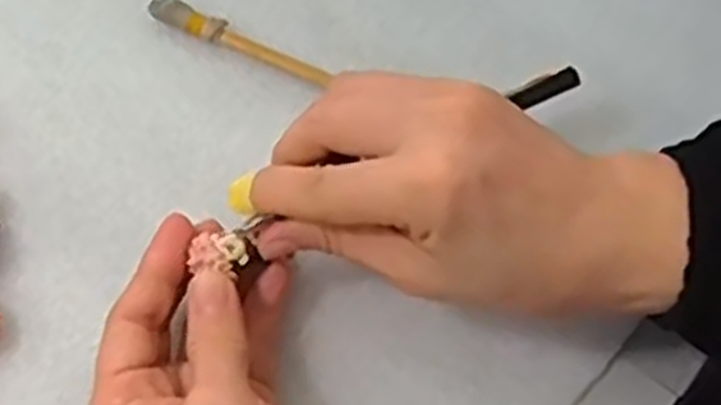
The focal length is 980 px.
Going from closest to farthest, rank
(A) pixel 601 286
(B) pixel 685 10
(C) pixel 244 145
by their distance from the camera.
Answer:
(A) pixel 601 286 → (C) pixel 244 145 → (B) pixel 685 10

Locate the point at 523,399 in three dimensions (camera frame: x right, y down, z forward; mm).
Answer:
(57, 70, 364)

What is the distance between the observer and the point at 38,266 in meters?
0.362

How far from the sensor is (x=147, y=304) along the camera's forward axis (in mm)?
321

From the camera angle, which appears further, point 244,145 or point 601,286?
point 244,145

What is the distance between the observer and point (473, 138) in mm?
291

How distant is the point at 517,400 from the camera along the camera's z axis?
363 millimetres

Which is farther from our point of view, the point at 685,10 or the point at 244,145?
the point at 685,10

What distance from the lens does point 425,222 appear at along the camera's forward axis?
11.46 inches

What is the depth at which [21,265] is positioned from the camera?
0.361 m

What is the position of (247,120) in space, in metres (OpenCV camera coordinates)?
(-0.046, -0.033, 0.392)

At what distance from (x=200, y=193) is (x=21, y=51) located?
0.102m

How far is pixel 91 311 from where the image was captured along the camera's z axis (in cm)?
35.8

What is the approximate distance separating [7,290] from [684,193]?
239mm

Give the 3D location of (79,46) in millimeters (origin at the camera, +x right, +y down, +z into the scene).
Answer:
(-119, -66, 403)

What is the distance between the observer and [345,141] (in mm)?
308

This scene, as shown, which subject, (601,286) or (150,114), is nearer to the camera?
(601,286)

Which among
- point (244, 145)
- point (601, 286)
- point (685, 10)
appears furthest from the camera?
point (685, 10)

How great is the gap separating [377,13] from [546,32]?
0.072 metres

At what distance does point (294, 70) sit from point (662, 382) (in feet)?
0.600

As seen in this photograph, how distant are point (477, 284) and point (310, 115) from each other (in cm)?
7.4

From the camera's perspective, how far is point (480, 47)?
418 millimetres
